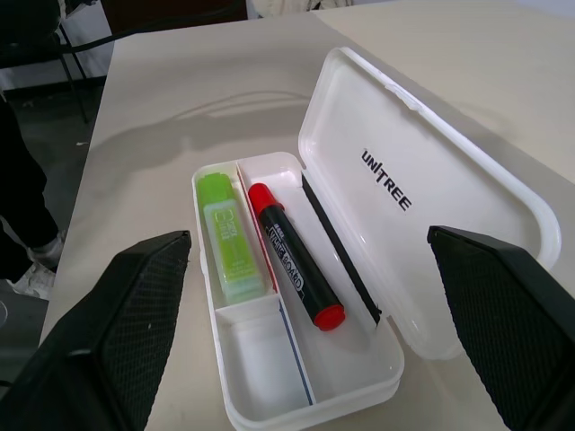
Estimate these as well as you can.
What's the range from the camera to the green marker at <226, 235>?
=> Close to 9 in.
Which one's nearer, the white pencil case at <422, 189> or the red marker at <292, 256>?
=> Pretty sure it's the white pencil case.
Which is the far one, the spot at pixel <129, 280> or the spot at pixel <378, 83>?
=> The spot at pixel <378, 83>.
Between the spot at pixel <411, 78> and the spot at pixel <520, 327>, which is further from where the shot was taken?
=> It would be the spot at pixel <411, 78>.
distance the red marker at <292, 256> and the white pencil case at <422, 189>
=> I get 3 in.
